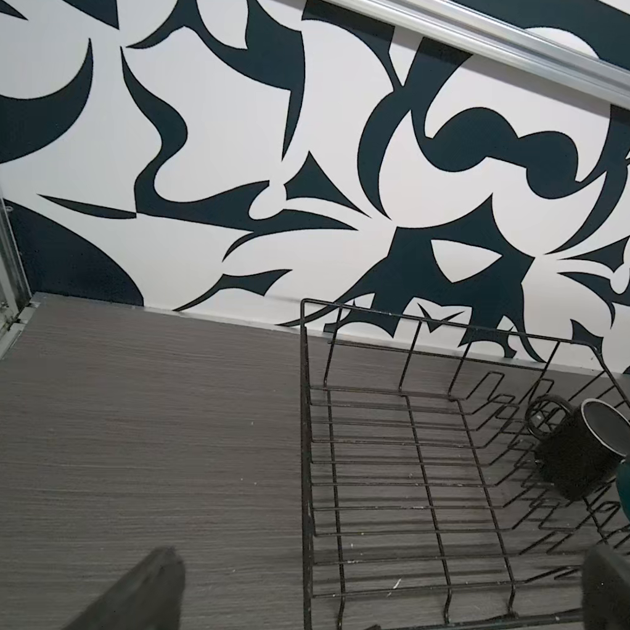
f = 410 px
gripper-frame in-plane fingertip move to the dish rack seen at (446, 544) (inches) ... right by 3, then down by 12
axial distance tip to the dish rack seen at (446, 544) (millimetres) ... 253
